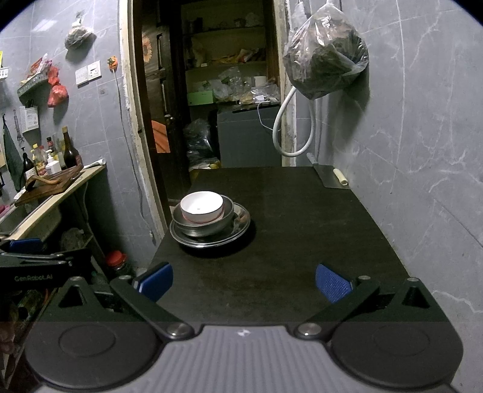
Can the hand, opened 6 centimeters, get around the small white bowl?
No

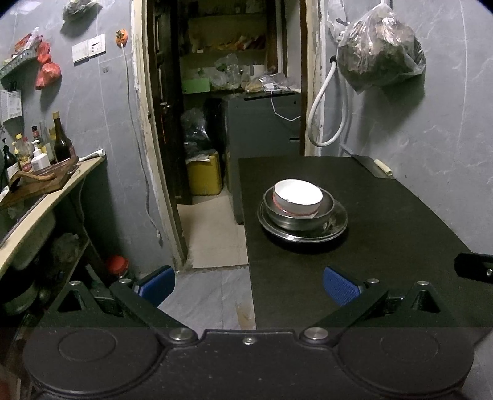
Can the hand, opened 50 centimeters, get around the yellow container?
Yes

